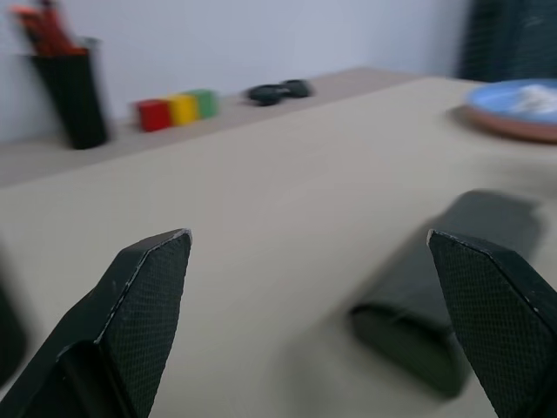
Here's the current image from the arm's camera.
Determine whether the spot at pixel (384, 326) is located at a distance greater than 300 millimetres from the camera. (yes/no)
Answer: no
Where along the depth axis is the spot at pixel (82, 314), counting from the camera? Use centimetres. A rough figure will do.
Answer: 6 centimetres
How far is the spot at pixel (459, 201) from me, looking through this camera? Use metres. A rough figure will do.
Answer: 0.25 metres
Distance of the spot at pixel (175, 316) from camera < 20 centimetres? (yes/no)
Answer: yes
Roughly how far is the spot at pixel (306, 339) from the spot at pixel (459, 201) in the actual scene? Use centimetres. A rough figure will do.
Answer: 15 centimetres
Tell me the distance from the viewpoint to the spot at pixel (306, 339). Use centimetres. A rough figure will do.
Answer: 19 centimetres
